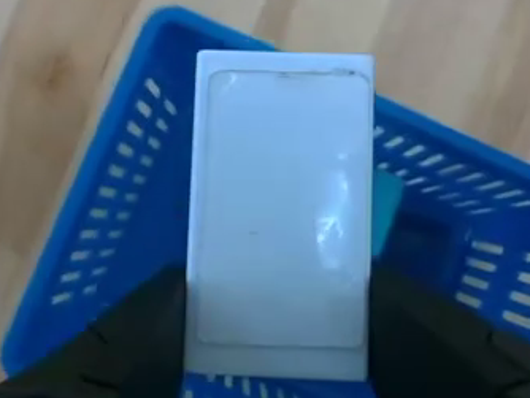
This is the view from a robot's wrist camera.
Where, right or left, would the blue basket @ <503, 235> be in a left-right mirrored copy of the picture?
Left.
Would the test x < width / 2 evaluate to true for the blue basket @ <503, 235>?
No.
